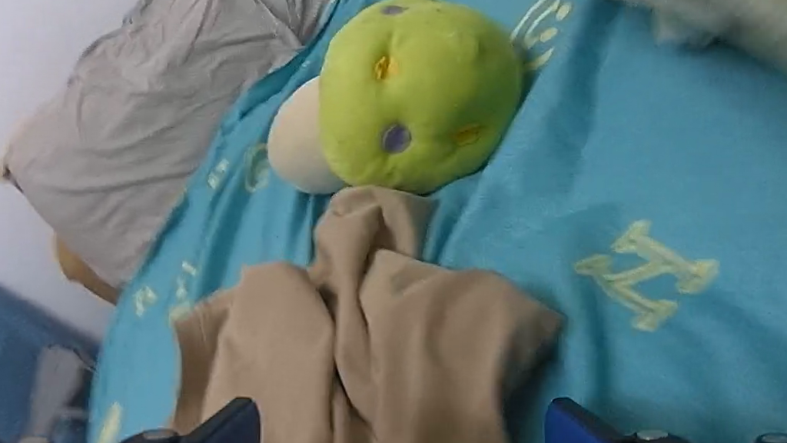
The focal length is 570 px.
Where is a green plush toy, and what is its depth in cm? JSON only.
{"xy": [414, 98], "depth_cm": 26.6}
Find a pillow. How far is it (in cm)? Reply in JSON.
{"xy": [111, 154], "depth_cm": 79.8}
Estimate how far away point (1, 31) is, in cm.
83.2
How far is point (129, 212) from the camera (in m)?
0.827
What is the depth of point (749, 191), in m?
0.150
